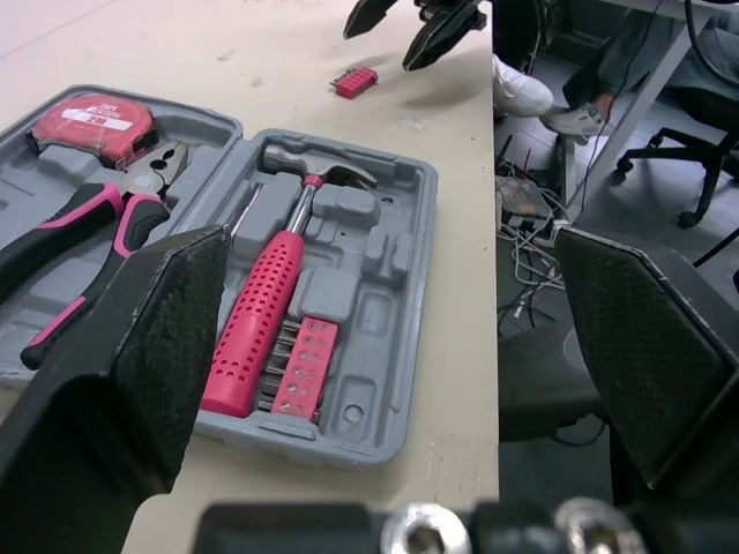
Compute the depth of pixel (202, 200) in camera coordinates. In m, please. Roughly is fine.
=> 0.24 m
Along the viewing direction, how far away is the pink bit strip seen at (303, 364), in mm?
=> 188 mm
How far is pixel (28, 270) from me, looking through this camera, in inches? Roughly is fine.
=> 8 in
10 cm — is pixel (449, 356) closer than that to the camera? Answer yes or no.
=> no
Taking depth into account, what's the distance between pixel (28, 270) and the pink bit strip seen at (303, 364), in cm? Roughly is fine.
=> 13 cm
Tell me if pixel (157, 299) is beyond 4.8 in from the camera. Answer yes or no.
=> no
